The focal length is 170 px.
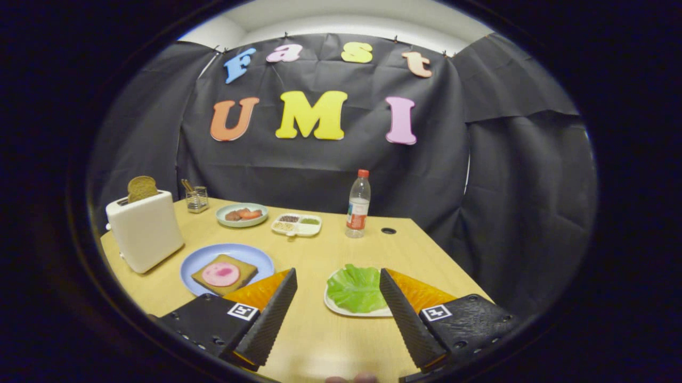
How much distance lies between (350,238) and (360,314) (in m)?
0.329

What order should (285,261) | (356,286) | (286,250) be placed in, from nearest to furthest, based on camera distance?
(356,286) → (285,261) → (286,250)

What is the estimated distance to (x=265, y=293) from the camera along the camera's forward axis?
88mm

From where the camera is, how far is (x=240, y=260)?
0.276 meters

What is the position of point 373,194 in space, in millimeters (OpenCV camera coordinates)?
(142, 0, 869)

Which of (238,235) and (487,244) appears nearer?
(238,235)

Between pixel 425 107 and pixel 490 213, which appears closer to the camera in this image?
pixel 490 213

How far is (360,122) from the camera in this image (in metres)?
0.788

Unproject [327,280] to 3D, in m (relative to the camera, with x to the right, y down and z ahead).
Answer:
(-0.035, 0.192, 0.297)

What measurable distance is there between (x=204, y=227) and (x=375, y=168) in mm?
796

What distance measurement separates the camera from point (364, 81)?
0.735 metres

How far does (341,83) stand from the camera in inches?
28.91

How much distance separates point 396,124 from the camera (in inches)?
30.66

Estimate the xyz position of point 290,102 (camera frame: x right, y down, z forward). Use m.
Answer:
(-0.295, -0.559, 0.746)

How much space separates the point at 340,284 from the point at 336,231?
28.8 centimetres

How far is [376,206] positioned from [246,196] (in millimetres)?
704

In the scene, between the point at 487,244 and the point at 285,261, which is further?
the point at 487,244

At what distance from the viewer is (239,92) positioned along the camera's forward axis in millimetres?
689

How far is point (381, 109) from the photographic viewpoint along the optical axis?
0.770 m

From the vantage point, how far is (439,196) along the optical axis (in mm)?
843

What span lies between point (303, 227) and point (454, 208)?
81.6cm

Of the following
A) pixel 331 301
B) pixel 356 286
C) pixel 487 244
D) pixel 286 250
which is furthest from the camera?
pixel 487 244

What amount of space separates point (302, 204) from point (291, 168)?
8.45 inches
